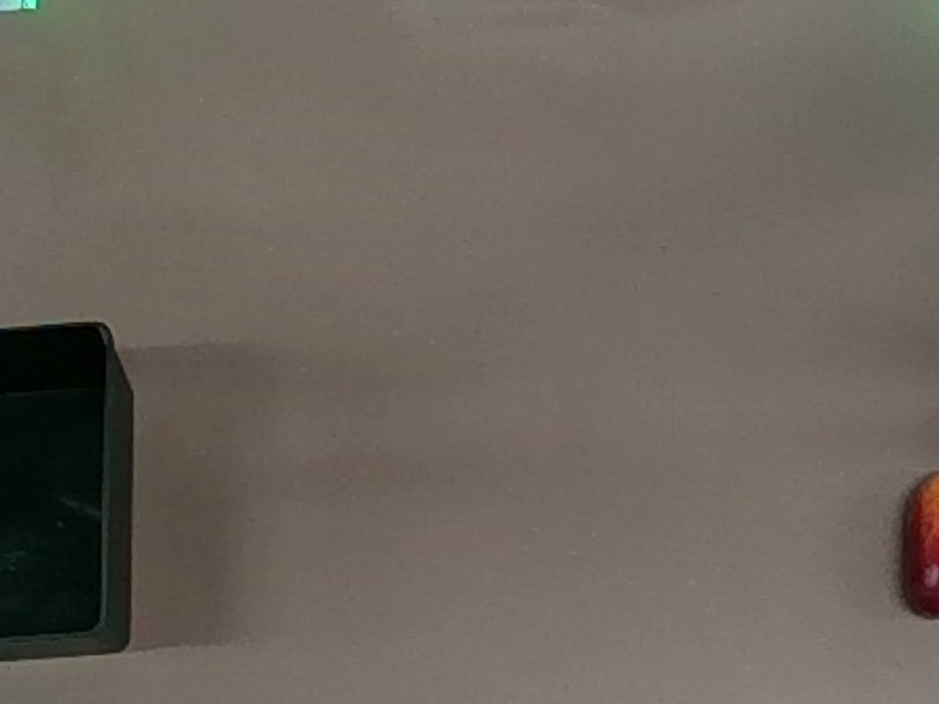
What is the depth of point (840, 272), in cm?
117.3
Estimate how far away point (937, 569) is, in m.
1.036
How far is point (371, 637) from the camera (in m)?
1.072
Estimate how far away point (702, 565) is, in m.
1.095
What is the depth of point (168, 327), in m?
1.156
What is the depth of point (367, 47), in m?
1.235
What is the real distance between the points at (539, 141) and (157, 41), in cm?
35.8
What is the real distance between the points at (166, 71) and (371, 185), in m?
0.219
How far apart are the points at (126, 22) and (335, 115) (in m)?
0.217
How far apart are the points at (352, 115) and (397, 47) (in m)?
0.074
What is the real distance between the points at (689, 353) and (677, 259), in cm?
8.7
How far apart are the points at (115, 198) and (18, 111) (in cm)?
12.9
